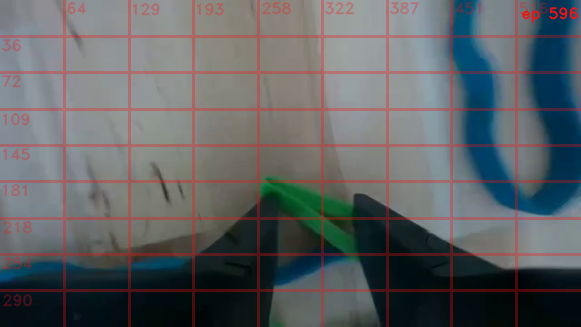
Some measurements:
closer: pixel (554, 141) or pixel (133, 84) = Pixel (133, 84).
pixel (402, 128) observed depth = 12 centimetres.
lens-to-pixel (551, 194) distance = 13 centimetres.
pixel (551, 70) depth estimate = 12 centimetres.
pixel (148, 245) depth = 11 centimetres.
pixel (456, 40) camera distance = 12 centimetres.
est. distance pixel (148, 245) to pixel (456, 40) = 15 centimetres.
